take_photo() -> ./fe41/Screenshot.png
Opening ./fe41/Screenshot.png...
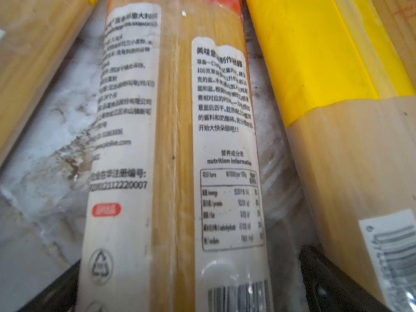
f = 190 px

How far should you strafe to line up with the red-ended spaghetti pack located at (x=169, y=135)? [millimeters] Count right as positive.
-13
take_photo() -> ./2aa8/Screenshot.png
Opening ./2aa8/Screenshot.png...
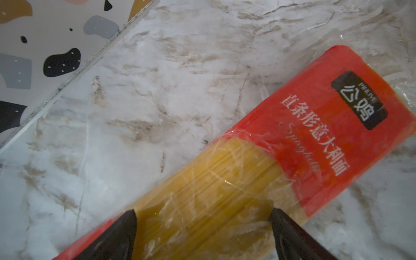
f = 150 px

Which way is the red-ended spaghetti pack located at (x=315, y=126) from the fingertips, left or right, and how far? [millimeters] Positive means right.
+76
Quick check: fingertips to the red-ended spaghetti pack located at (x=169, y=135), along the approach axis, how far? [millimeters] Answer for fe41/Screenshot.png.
16
